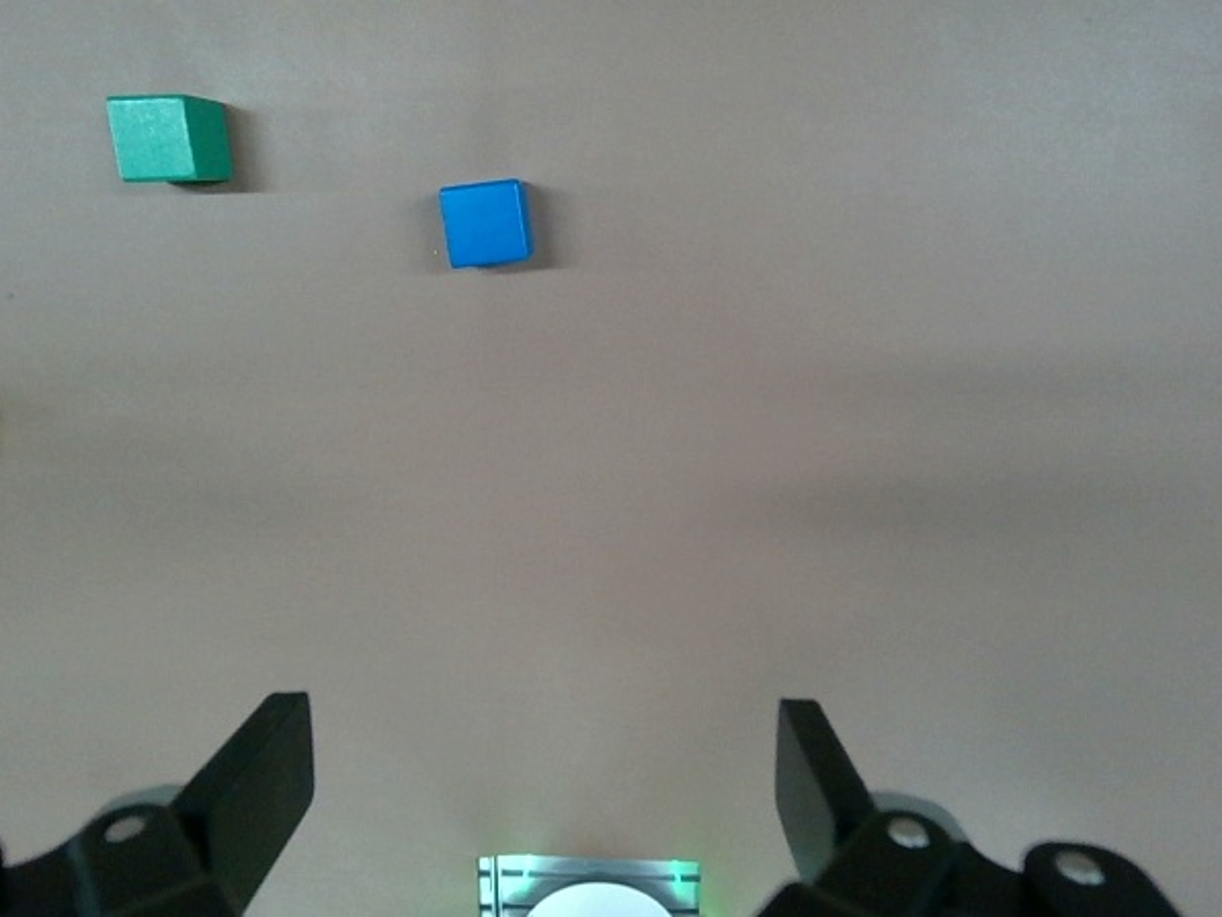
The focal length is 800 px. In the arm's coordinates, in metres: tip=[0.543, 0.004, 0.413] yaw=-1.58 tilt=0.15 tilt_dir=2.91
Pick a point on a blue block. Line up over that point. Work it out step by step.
Blue block: at (489, 230)
Spot straight below the gripper: (603, 360)
Error right in the image ~ -0.069 m
Error up in the image ~ 0.091 m
Image right, in the arm's axes = (cos(yaw), sin(yaw)) = (cos(-1.58), sin(-1.58)) = (-0.009, -1.000)
Image up, in the arm's axes = (-sin(yaw), cos(yaw)) = (1.000, -0.009)
Move = error right * image right + error up * image up = -0.069 * (-0.009, -1.000) + 0.091 * (1.000, -0.009) = (0.092, 0.068) m
New position = tip + move = (0.543, 0.004) + (0.092, 0.068) = (0.635, 0.072) m
Length of the move = sqrt(0.092**2 + 0.068**2) = 0.114 m
Lined up before the move (within 0.02 m)? 0.114 >= 0.02, so no
